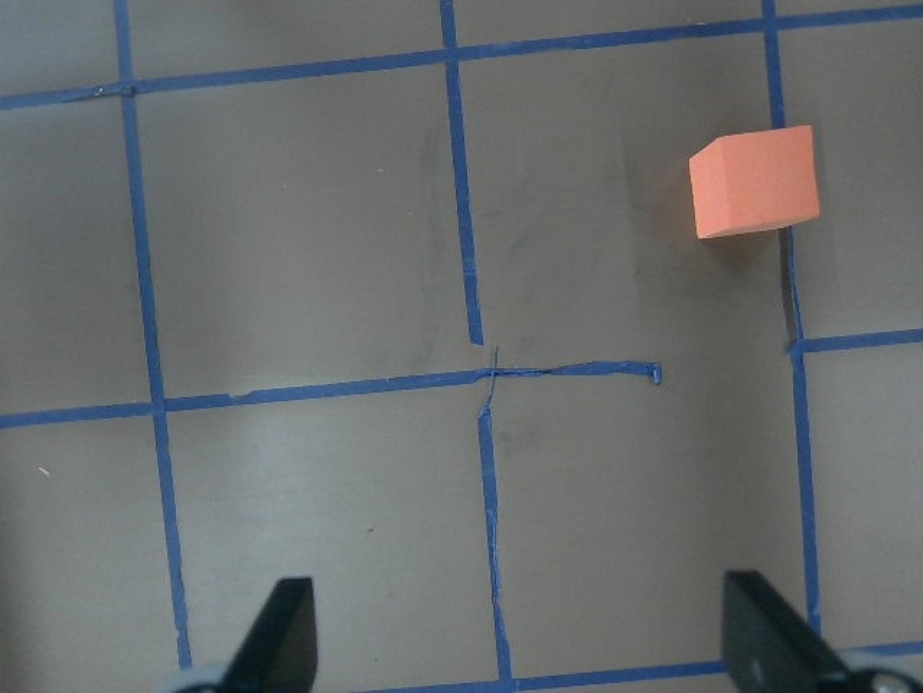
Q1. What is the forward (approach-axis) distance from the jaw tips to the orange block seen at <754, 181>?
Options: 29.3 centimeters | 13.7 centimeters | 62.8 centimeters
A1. 29.3 centimeters

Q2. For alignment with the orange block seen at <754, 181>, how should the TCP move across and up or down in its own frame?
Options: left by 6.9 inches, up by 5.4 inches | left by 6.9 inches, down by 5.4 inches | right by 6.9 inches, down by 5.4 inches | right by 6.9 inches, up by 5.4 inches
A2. right by 6.9 inches, up by 5.4 inches

